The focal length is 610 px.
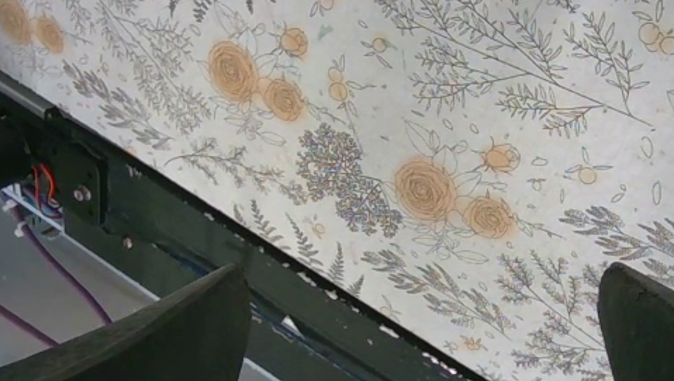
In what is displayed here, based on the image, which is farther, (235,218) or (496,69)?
(235,218)

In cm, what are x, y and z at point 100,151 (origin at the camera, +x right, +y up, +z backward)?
(-18.5, 3.1, -51.8)

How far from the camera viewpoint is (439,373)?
41.6 centimetres

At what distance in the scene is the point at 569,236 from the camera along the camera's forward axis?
1.047 ft

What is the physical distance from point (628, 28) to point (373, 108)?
148 mm

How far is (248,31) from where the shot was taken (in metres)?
0.384

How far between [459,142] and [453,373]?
0.171 metres

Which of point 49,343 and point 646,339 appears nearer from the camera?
point 646,339

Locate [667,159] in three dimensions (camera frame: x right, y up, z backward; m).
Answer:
(0.159, 0.015, -0.273)

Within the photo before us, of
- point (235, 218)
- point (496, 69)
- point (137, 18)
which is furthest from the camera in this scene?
point (235, 218)

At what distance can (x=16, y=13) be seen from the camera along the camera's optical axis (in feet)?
1.648

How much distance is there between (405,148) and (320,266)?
0.125m

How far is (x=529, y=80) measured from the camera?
29.6 cm

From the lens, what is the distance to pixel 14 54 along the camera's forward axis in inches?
20.73

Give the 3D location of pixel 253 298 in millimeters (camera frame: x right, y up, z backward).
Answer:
(-63, -86, -494)

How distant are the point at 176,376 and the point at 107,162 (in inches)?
17.36

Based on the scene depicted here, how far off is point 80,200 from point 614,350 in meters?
0.503

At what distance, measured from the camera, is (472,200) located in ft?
1.130

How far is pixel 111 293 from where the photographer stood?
60.4cm

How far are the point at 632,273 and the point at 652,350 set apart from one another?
0.87 inches

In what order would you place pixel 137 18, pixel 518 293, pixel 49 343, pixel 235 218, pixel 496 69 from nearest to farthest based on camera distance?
pixel 496 69 < pixel 518 293 < pixel 137 18 < pixel 235 218 < pixel 49 343

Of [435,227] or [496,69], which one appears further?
[435,227]

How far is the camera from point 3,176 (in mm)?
534
